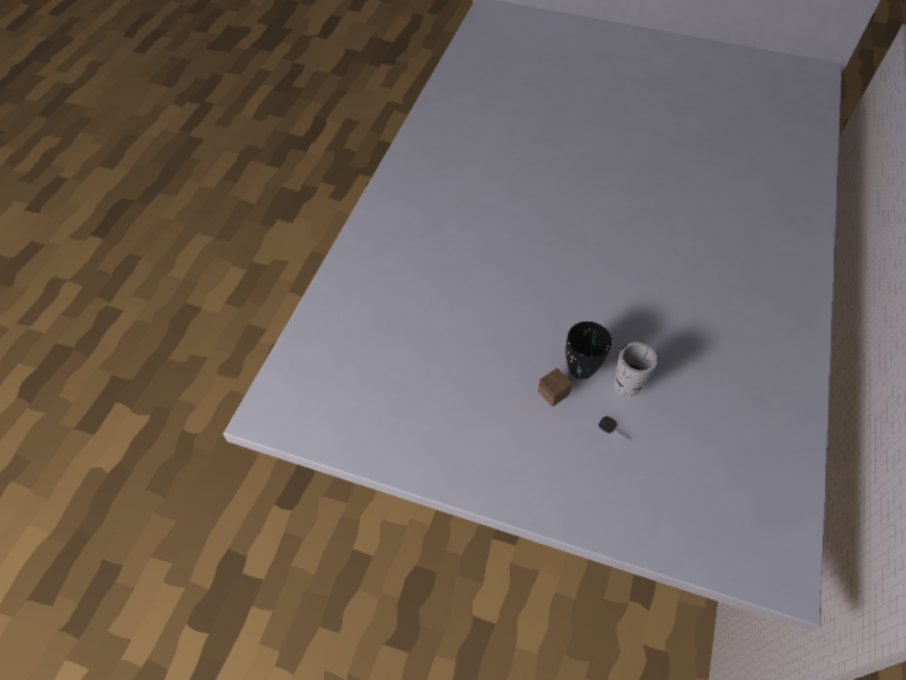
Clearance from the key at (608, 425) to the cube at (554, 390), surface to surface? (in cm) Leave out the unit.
6.5

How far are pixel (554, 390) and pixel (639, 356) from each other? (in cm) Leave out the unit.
14.7

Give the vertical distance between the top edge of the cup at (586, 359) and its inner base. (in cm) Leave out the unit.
8.2

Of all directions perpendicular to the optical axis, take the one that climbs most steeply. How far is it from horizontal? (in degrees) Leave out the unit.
35

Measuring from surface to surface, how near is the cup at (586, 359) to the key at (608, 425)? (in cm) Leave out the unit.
7.1

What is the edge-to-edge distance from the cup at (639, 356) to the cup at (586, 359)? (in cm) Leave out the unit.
1.6

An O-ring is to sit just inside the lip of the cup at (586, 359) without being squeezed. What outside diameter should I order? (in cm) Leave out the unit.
6.6

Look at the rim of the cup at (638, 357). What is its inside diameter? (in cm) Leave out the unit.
4.7

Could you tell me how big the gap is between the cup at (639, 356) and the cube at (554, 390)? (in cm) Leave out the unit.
7.3

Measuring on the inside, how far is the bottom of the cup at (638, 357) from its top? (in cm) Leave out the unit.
8.2

